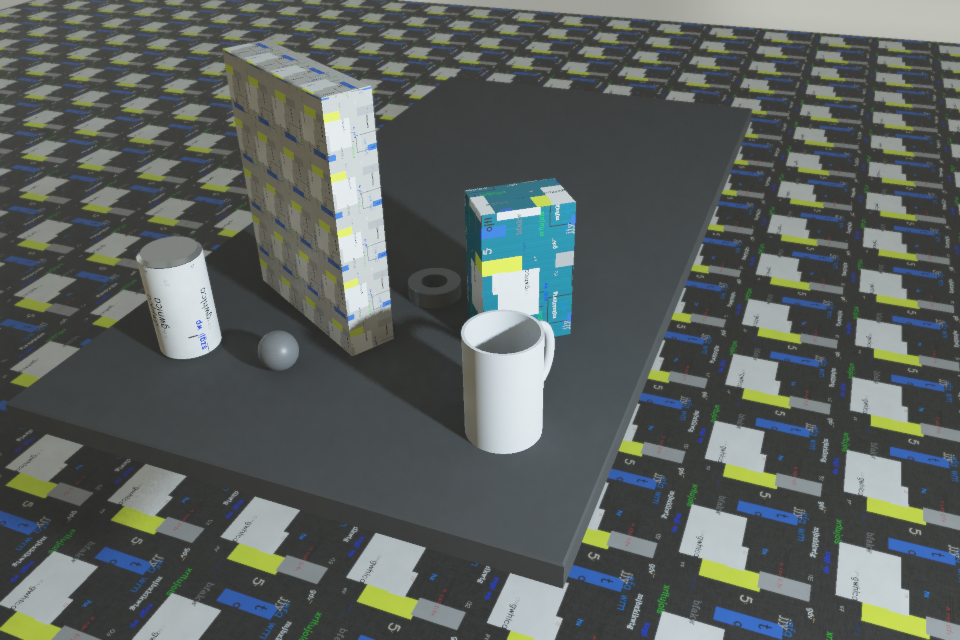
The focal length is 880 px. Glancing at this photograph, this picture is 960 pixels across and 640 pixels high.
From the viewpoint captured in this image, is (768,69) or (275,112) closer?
(275,112)

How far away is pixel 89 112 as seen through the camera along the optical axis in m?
3.884

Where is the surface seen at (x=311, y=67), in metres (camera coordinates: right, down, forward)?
(-0.169, -0.253, 0.879)

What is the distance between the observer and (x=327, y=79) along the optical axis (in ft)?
2.772

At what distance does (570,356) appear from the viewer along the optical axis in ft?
3.111

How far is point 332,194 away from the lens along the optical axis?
0.851 metres

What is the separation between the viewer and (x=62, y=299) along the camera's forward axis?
2.532 m

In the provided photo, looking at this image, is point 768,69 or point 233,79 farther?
point 768,69

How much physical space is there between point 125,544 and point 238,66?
116.8 cm

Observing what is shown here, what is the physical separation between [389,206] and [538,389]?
557 millimetres

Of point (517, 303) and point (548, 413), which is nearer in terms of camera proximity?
point (548, 413)

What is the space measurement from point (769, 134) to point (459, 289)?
2.814 meters

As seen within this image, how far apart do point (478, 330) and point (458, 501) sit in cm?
15.9

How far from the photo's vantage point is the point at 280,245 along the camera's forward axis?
3.313 ft

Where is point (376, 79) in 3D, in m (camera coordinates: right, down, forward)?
(-0.496, -1.153, 4.199)

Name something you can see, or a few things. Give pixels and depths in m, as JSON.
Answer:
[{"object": "mug", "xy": [505, 379], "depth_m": 0.771}, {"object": "ball", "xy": [278, 350], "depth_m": 0.910}]

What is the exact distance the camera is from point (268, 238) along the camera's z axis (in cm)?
103.3

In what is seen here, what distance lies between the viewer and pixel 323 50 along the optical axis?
15.202ft
